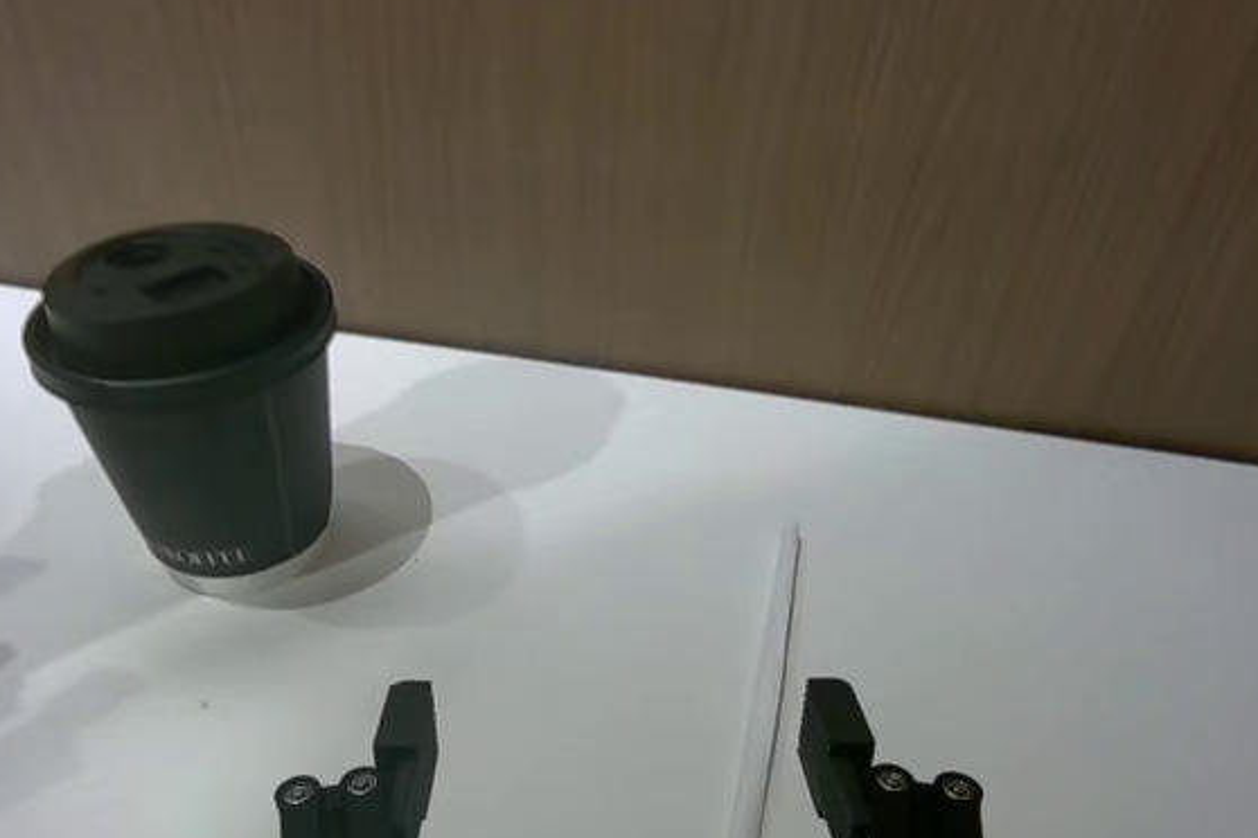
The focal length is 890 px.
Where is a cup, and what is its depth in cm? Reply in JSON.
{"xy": [181, 336], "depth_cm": 24.5}
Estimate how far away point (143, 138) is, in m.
0.41
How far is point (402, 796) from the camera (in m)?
0.15
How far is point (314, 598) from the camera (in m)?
0.32
